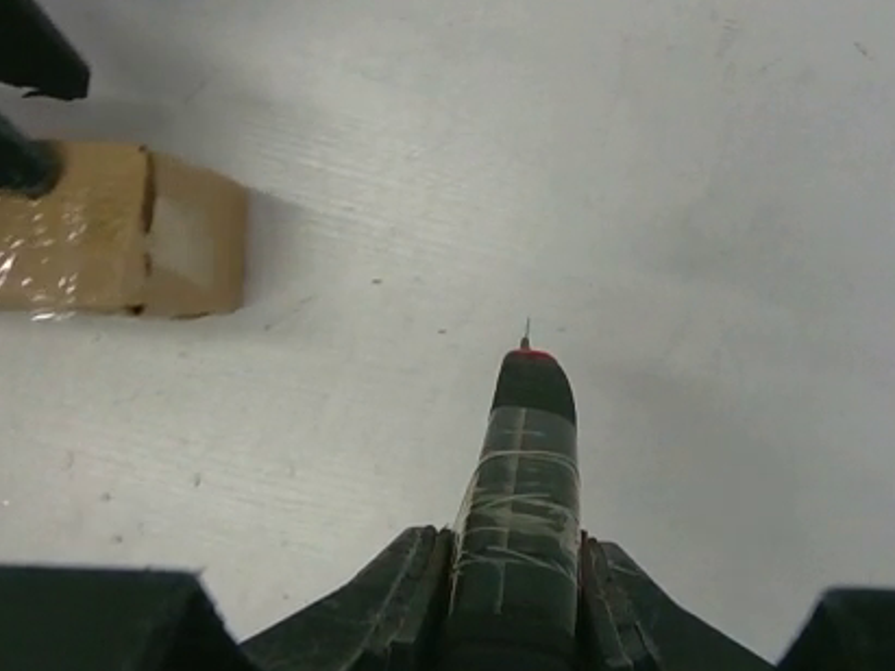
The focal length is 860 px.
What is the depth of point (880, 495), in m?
0.343
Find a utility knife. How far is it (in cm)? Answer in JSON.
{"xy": [525, 434], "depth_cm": 13.4}
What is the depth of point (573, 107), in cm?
34.1
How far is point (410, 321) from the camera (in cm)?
34.1
